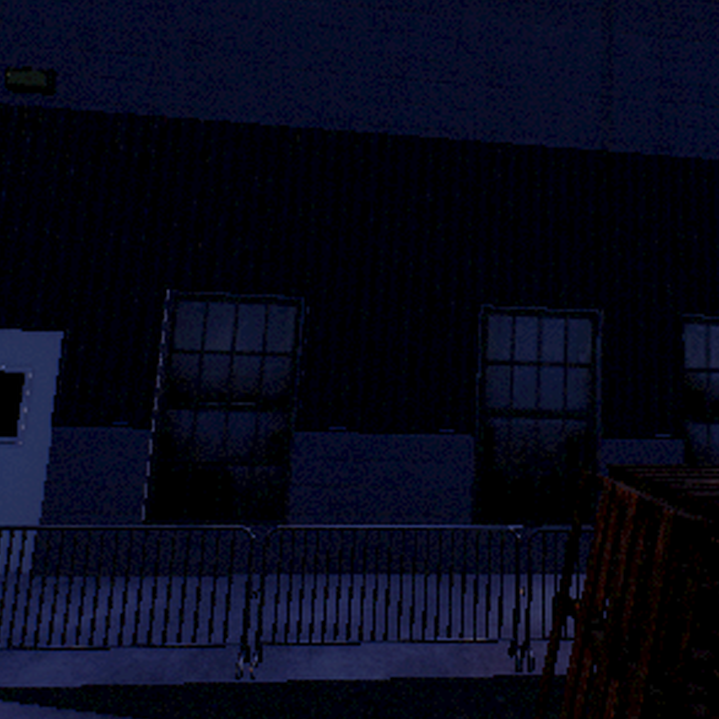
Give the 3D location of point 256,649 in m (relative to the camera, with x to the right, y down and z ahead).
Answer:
(-0.66, 2.03, 6.45)

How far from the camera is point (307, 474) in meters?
9.24

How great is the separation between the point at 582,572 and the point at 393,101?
593cm

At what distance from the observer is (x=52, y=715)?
6.17m

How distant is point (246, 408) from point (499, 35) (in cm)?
540

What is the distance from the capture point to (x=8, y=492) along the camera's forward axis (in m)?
9.44

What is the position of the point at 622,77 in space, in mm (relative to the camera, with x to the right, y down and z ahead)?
(3342, -3607, 9142)

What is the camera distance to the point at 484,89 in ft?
30.2

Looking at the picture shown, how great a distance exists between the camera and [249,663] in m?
6.60

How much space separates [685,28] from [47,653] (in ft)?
30.8

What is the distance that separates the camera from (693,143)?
9.10 m

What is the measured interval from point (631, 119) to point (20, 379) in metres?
7.63

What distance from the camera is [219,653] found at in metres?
6.84

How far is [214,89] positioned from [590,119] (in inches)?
179

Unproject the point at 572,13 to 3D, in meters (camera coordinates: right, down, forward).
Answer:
(2.72, -4.45, 9.17)

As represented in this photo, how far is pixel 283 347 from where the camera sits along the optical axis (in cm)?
941

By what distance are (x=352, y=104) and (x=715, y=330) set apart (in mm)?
5278

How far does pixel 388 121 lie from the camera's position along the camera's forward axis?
9.24m
